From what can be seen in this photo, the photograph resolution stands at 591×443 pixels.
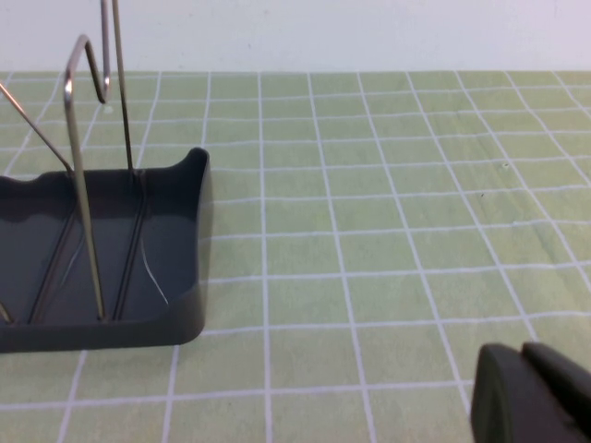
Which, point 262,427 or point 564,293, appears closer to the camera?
point 262,427

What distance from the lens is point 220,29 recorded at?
556 mm

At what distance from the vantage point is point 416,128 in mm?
505

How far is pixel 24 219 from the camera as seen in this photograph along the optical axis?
1.304 ft

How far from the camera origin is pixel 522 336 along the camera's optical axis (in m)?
0.320

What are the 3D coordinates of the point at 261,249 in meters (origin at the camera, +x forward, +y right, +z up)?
(0.375, -0.020, -0.009)

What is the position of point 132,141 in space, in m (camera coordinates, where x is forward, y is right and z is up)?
(0.483, -0.137, 0.082)

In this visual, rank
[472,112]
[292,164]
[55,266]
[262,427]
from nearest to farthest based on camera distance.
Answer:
[262,427], [55,266], [292,164], [472,112]

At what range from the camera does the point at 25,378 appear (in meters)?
0.293

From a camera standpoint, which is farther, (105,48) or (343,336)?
(105,48)

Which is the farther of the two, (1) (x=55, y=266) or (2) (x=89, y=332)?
(1) (x=55, y=266)

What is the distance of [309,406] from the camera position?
28.2 cm

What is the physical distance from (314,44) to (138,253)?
1.022 feet

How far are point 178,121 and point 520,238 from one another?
308 mm

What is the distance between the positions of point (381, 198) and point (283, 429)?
207 millimetres

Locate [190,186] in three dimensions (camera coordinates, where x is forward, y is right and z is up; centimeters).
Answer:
(41.5, -7.5, 3.7)

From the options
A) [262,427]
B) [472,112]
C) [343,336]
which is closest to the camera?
[262,427]

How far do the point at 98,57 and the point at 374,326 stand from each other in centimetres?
42.4

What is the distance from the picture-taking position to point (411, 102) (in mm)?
541

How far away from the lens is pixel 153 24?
1.804ft

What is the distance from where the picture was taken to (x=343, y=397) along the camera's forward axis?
11.28 inches

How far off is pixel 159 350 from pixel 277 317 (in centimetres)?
7.0

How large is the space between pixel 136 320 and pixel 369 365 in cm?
12.8
